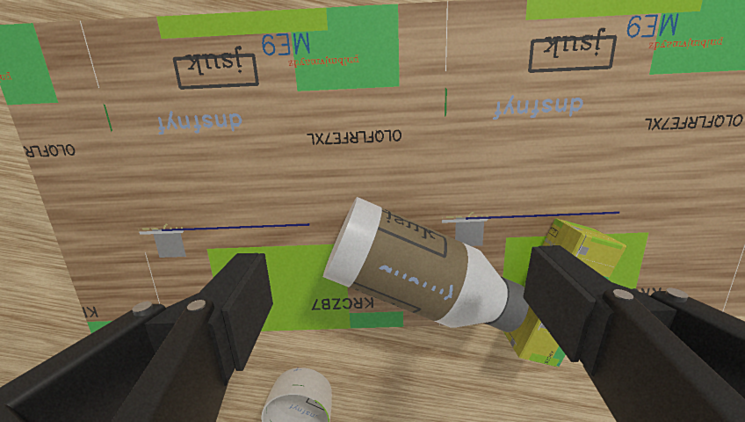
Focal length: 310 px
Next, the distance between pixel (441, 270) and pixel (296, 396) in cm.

16.5

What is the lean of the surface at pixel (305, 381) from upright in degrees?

3

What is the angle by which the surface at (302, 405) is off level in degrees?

0

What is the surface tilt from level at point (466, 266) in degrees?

49

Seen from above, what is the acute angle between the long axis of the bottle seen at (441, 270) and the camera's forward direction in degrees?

67

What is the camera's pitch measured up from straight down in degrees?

17

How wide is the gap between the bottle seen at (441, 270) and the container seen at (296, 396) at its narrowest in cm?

9.3

